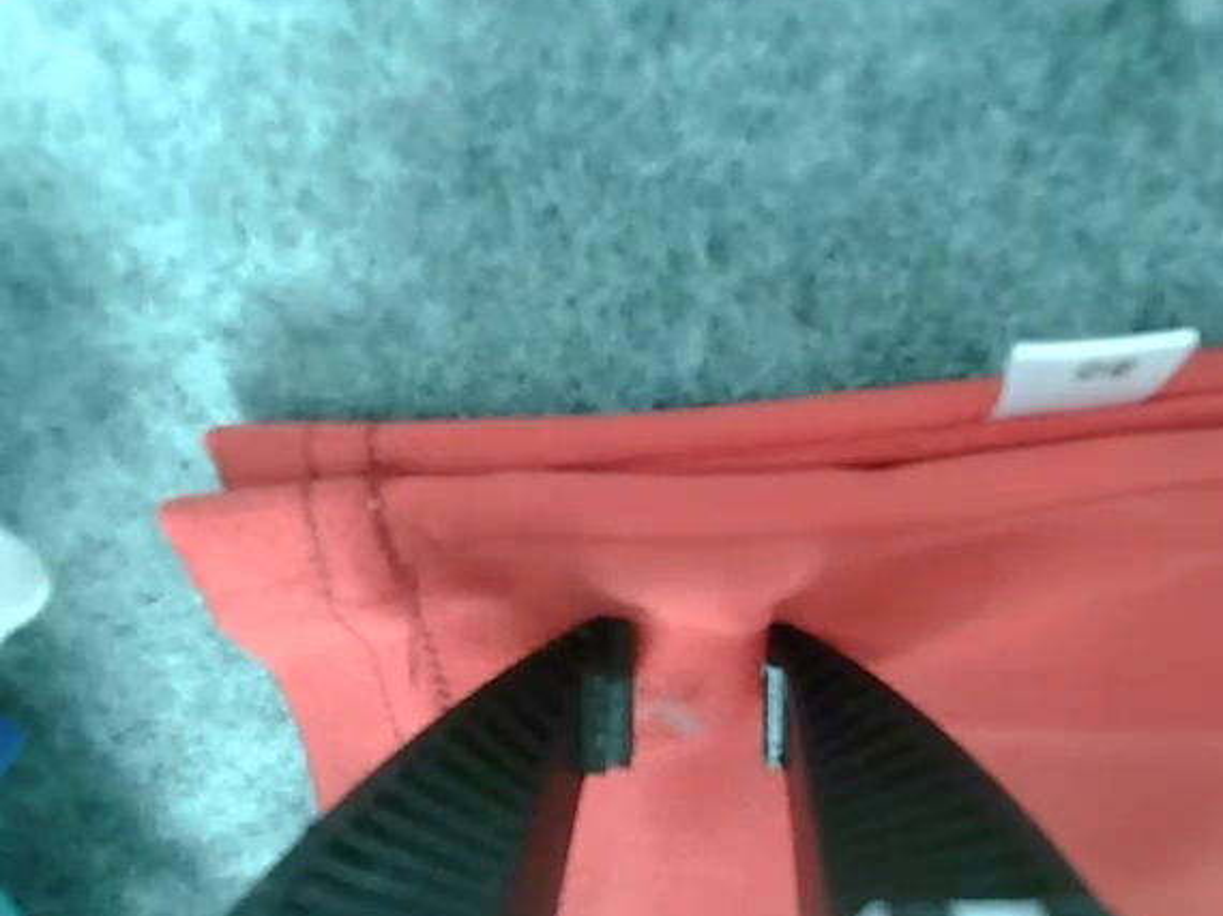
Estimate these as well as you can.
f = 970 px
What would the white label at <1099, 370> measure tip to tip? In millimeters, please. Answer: It measures roughly 20 millimeters.
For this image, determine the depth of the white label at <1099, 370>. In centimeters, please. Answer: Depth: 10.6 centimeters.
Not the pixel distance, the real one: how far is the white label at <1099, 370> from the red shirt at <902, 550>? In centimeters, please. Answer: About 3.0 centimeters.
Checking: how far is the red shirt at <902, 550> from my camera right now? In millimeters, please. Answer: The camera is 117 millimeters from the red shirt at <902, 550>.
